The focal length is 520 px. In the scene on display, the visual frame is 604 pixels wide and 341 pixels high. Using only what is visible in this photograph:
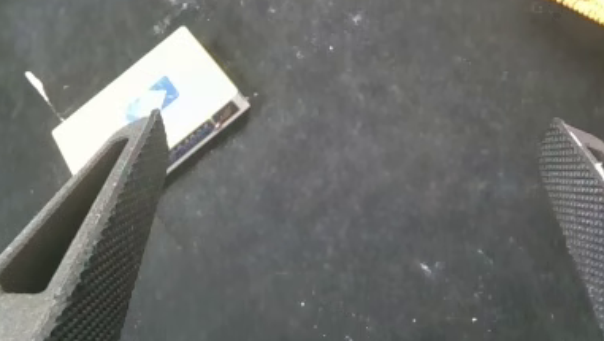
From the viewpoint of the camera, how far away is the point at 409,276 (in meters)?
0.222

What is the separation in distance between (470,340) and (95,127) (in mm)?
220

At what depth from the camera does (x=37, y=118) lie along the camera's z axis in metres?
0.329

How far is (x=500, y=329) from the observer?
0.665 feet

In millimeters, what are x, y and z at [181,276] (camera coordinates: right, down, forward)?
(-59, 52, 257)

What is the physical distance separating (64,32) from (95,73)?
0.052m

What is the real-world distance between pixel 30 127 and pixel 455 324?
27.7cm

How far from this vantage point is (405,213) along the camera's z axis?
0.763ft

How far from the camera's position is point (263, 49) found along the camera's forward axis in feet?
0.964

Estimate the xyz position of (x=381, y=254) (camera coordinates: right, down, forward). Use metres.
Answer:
(0.035, 0.037, 0.229)

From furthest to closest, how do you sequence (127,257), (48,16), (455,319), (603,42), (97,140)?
1. (48,16)
2. (97,140)
3. (603,42)
4. (455,319)
5. (127,257)

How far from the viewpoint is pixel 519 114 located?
0.233 metres

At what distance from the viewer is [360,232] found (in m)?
0.236

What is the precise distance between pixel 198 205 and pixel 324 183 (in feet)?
0.222

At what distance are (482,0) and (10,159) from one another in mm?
293

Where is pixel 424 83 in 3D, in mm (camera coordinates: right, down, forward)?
(61, -43, 254)

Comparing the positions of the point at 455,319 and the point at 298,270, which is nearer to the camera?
the point at 455,319

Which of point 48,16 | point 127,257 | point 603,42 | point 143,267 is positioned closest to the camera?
point 127,257

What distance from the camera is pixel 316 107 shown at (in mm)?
269

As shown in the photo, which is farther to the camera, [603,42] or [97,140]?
[97,140]

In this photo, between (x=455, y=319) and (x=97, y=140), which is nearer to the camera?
(x=455, y=319)

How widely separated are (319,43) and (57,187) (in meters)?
0.173

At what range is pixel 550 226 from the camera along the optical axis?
0.692 ft
